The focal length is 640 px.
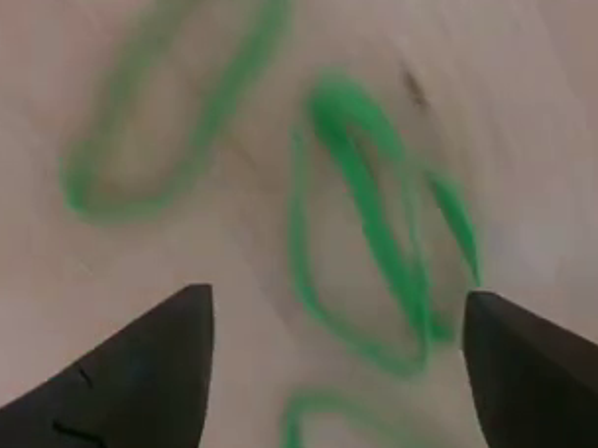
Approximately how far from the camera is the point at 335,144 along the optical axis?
0.157 meters

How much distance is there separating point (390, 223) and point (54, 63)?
0.092m

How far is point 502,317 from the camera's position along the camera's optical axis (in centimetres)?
9.4

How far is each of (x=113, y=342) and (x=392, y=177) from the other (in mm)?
95

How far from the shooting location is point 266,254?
0.166 m

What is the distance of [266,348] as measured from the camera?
0.175 m

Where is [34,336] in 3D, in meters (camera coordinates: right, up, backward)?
(-0.073, -0.031, -0.174)

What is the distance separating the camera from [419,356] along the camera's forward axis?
0.573 feet

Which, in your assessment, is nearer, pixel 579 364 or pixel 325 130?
pixel 579 364

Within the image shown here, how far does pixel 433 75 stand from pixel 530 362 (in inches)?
3.40

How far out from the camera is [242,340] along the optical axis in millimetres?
174

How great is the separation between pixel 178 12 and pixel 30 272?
0.257ft

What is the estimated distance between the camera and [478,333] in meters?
0.102

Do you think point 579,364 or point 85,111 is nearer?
point 579,364

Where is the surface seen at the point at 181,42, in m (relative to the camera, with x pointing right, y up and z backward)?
(-0.028, 0.043, -0.150)

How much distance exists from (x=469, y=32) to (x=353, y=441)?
11.5cm

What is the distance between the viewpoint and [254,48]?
0.492ft

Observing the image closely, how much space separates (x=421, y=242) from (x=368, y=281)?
0.017 metres

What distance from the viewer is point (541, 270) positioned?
167 mm

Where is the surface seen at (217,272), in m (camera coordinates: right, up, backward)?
(-0.021, -0.013, -0.168)

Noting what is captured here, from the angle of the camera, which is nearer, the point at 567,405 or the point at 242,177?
the point at 567,405
